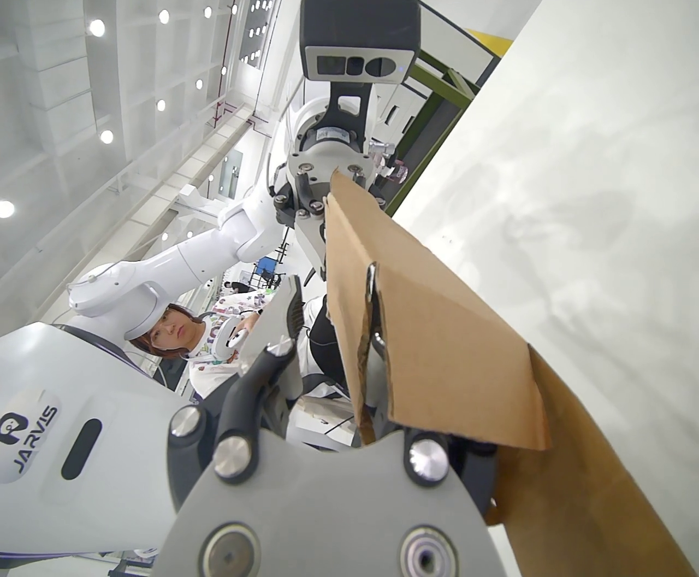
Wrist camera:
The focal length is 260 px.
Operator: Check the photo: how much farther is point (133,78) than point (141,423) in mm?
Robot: Approx. 3236 millimetres
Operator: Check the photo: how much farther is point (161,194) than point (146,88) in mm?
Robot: Approx. 782 millimetres
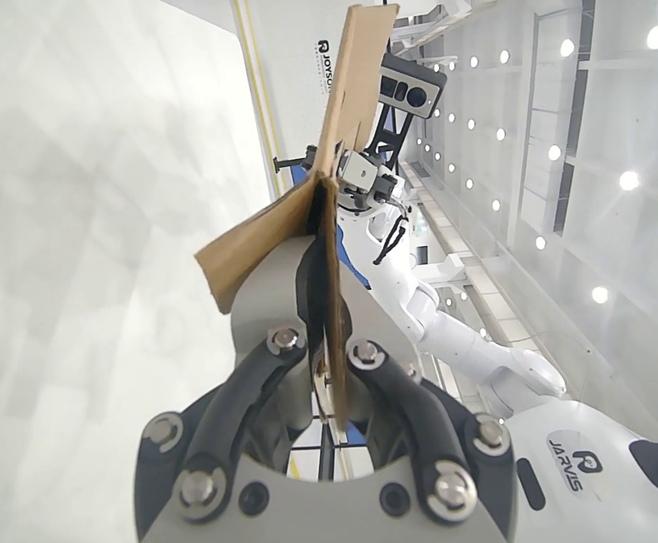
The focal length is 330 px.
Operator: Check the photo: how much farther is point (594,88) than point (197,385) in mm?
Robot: Approx. 3321 millimetres
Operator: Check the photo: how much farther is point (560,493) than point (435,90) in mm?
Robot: Approx. 113 millimetres
